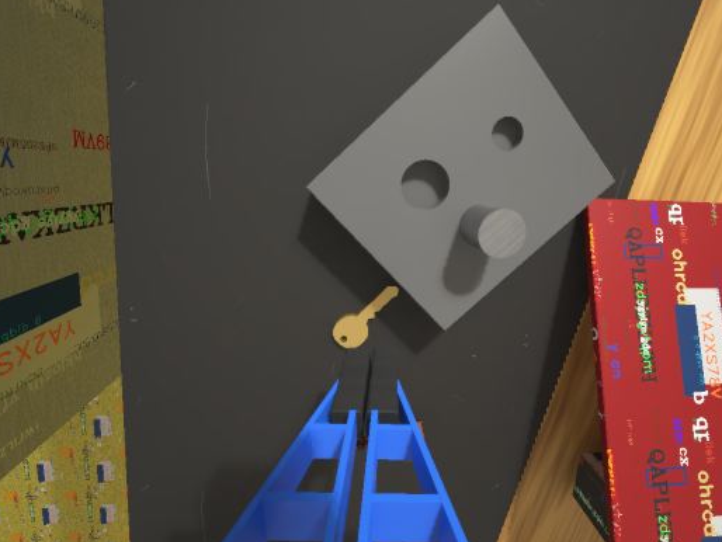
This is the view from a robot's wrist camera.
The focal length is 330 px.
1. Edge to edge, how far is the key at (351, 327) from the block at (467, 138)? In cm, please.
0.5
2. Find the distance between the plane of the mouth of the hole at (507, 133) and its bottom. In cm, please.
0.7
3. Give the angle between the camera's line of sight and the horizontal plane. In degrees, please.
74
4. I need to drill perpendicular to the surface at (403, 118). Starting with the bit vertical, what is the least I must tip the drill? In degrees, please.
0
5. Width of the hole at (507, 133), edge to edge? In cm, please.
1.5
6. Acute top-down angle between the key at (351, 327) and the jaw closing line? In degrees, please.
44
